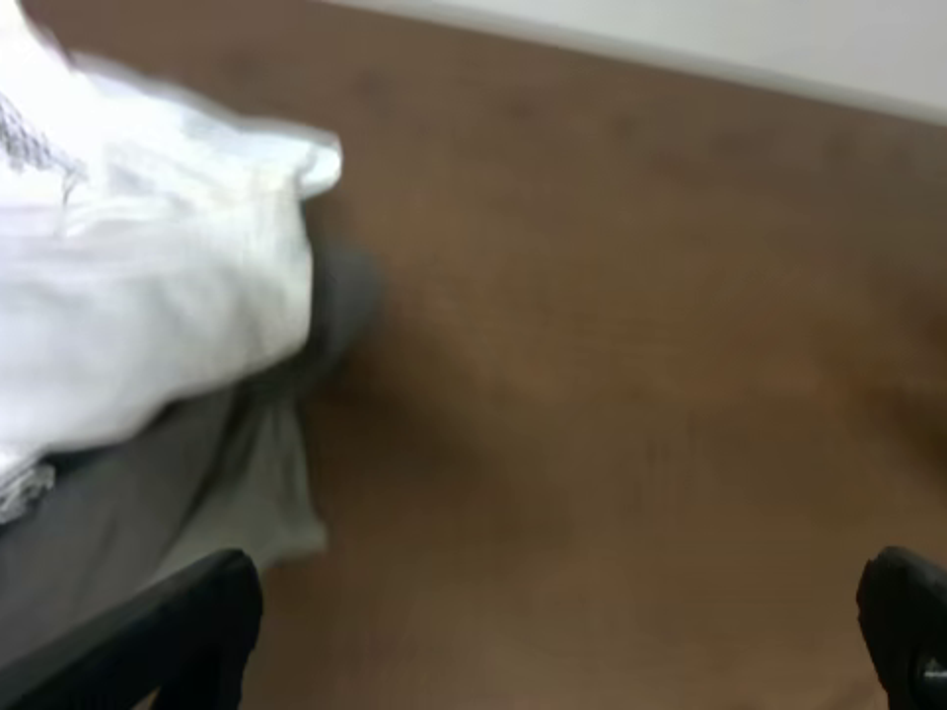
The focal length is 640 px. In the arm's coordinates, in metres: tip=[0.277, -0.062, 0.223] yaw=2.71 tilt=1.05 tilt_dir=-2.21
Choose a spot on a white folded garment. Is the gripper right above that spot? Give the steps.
White folded garment: at (87, 259)
Where the gripper would land: (380, 692)
Error right in the picture ≈ -0.125 m
Error up in the picture ≈ 0.113 m
Picture right, in the arm's axes = (cos(yaw), sin(yaw)) = (cos(2.71), sin(2.71)) = (-0.908, 0.418)
Picture up, in the arm's axes = (-sin(yaw), cos(yaw)) = (-0.418, -0.908)
Move = error right * picture right + error up * picture up = -0.125 * (-0.908, 0.418) + 0.113 * (-0.418, -0.908) = (0.066, -0.155) m
Goal = tip + move = (0.277, -0.062) + (0.066, -0.155) = (0.343, -0.217) m
Distance to move = sqrt(0.066^2 + (-0.155)^2) = 0.168 m
Lined up (within 0.02 m)? 0.168 >= 0.02, so no
